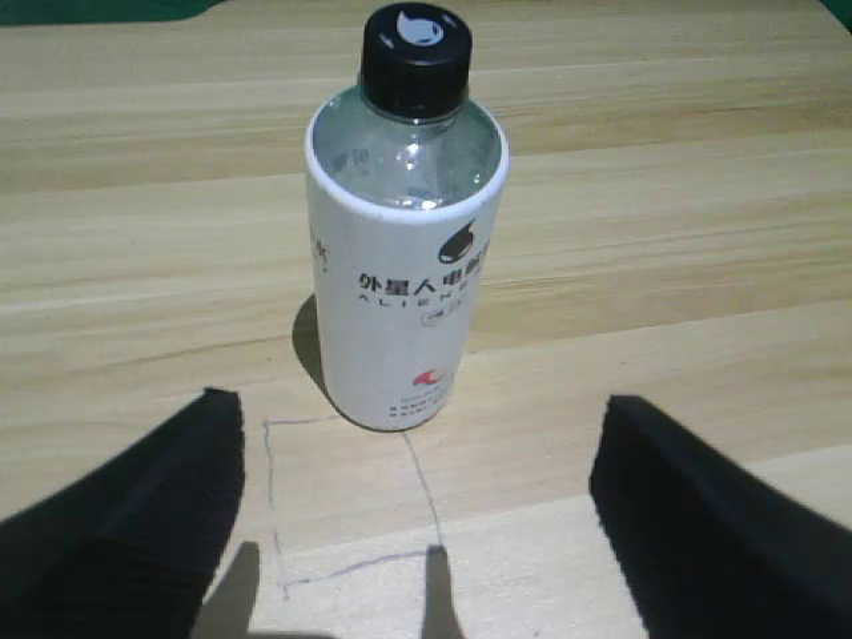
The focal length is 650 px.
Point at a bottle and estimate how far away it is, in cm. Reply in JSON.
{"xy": [406, 266], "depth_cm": 20.6}
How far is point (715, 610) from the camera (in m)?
0.081
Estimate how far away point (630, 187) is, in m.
0.427
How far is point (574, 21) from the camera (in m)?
0.539
